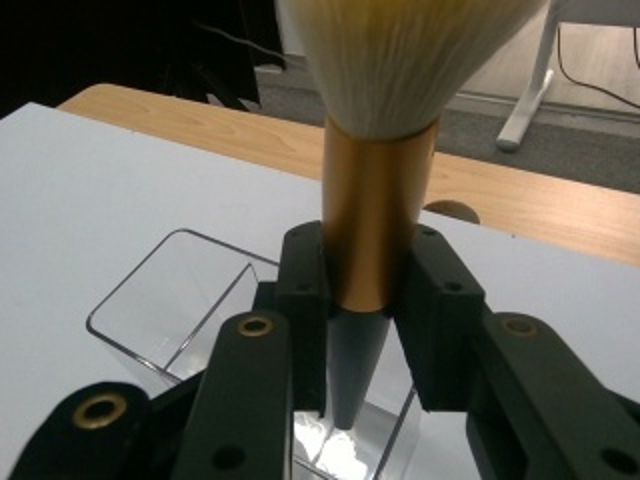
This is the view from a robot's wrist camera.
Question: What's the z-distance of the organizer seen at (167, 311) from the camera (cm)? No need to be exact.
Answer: Looks like 21 centimeters.

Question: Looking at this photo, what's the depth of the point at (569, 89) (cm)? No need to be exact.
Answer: Approximately 163 centimeters.

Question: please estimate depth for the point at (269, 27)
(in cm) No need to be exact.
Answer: It's roughly 173 centimeters from the lens.

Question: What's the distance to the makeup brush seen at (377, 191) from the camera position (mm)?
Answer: I'd say 76 millimeters.

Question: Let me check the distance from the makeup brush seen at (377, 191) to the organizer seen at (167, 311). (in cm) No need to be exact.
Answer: I'd say 16 centimeters.

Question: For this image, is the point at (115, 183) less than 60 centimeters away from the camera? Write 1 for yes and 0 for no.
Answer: 1

